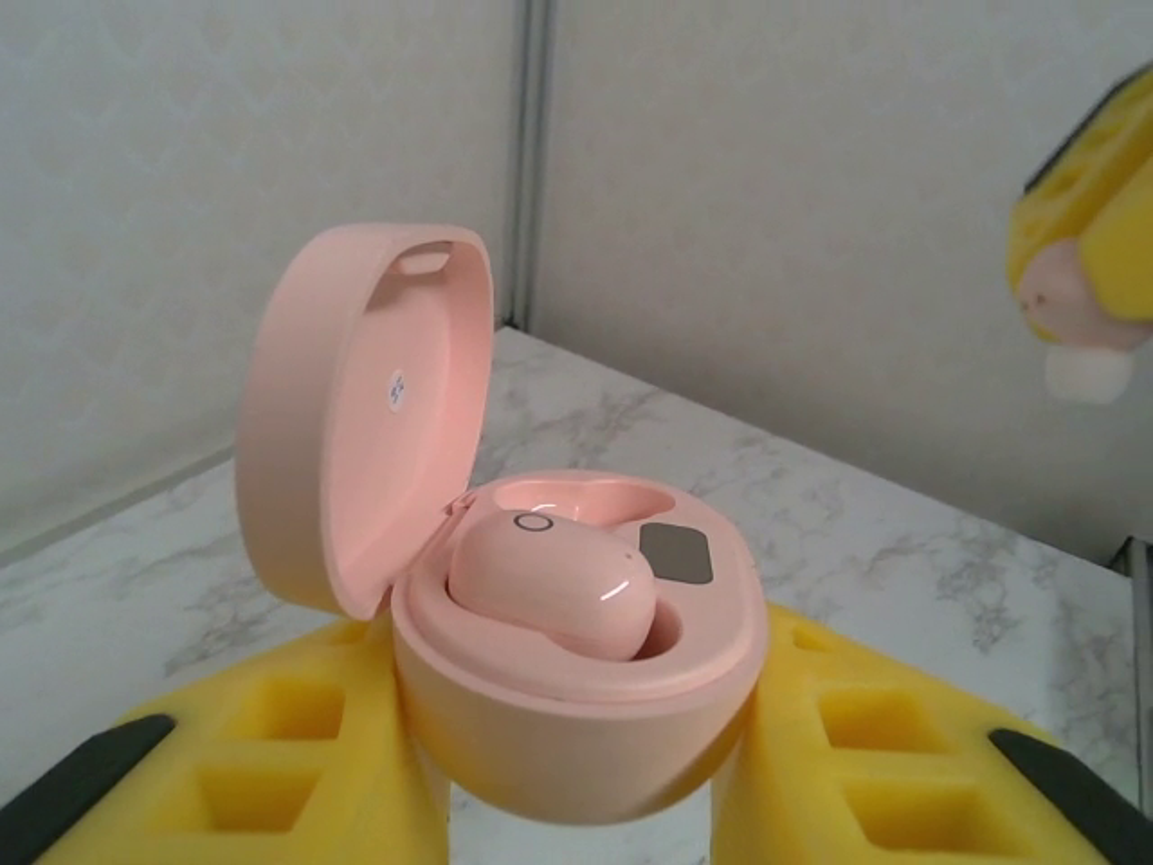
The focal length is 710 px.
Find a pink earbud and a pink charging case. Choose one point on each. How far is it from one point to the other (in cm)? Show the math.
Pink earbud: pixel (562, 577), depth ≈ 6.4 cm
Pink charging case: pixel (363, 409), depth ≈ 7.6 cm
Gap in the image plane ≈ 2.7 cm
Depth gap = 7.6 - 6.4 = 1.2 cm
Straight-line distance = √(gap in the image plane² + depth gap²) = √(2.7² + 1.2²) = 3.0 cm
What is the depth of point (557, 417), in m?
0.749
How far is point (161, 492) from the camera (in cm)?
58.4
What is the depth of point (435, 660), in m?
0.061
